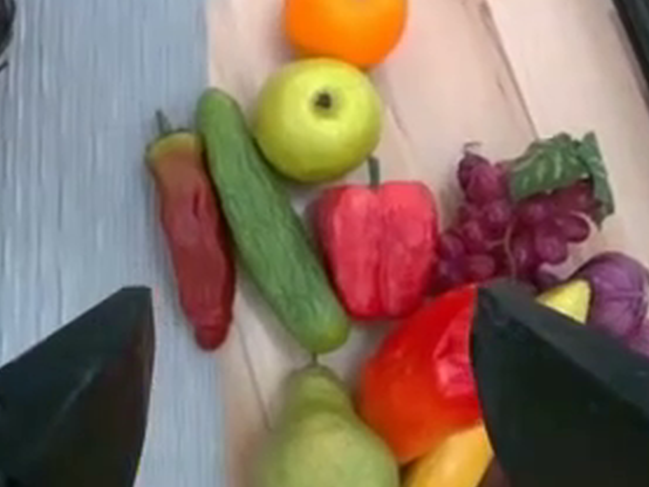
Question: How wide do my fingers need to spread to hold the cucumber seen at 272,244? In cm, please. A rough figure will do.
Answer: 4 centimetres.

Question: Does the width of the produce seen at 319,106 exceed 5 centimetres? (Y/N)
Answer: Y.

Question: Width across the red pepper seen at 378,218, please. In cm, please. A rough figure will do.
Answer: 6 centimetres.

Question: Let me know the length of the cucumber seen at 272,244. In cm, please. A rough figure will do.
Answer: 16 centimetres.

